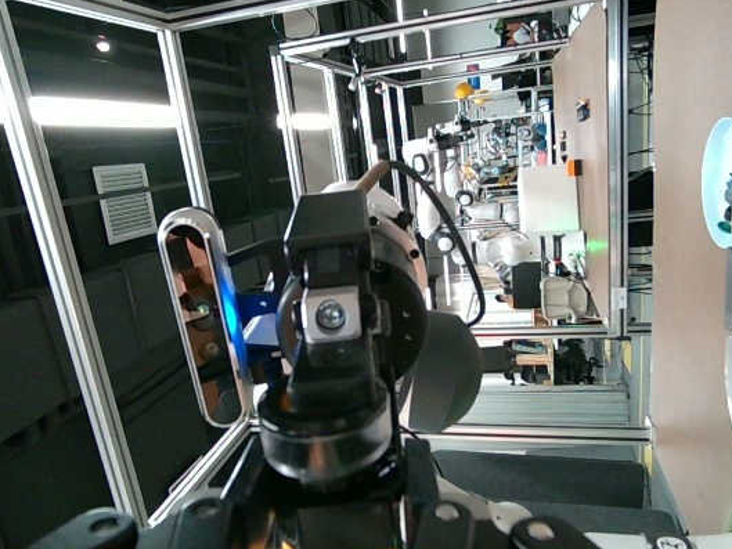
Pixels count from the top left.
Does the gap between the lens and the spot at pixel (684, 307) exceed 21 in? Yes.
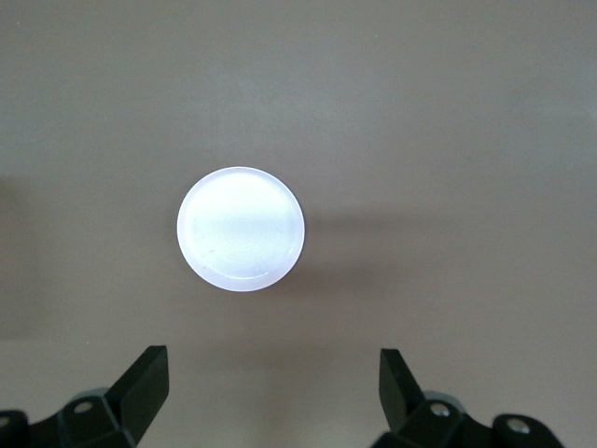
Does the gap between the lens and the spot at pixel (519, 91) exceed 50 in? No.
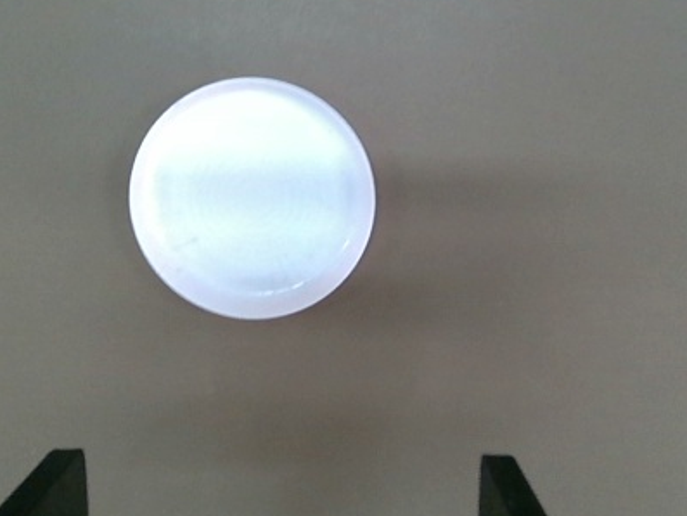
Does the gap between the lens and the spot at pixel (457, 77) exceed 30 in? No.
